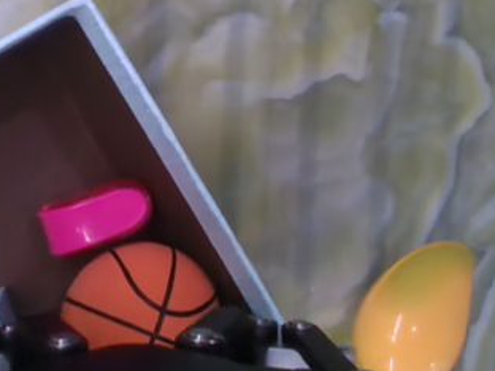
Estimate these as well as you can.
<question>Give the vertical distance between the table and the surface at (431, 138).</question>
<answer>0.0cm</answer>
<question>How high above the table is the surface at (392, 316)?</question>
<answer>2.5cm</answer>
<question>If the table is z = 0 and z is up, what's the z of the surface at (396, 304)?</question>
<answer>2.5cm</answer>
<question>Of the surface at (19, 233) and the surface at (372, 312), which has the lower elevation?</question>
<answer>the surface at (19, 233)</answer>
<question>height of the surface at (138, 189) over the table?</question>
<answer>3.9cm</answer>
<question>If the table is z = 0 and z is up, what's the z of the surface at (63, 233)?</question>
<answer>2.8cm</answer>
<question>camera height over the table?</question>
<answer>27.7cm</answer>
